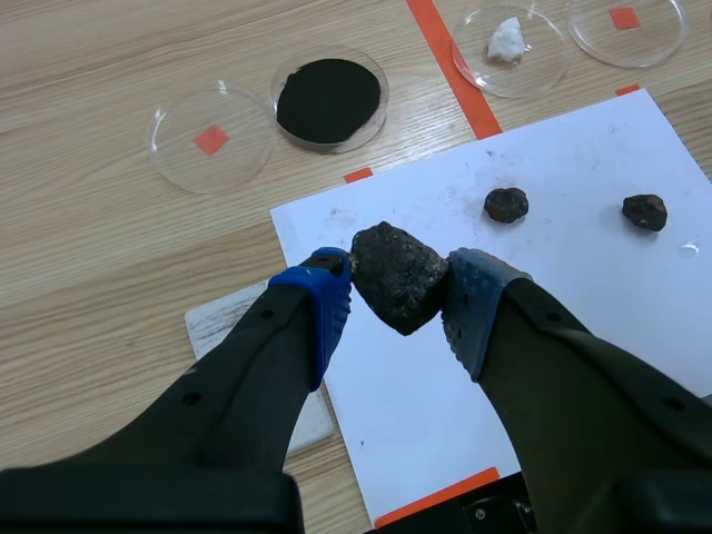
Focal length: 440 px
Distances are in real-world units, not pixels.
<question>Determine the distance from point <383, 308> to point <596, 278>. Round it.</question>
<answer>21 centimetres</answer>
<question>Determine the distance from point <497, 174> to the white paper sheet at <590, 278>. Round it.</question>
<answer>9 centimetres</answer>
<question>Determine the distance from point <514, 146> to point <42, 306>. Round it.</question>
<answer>34 centimetres</answer>
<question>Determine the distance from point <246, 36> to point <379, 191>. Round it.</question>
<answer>18 centimetres</answer>
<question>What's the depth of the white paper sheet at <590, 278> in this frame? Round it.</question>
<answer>29 centimetres</answer>
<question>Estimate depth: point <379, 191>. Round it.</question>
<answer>31 centimetres</answer>
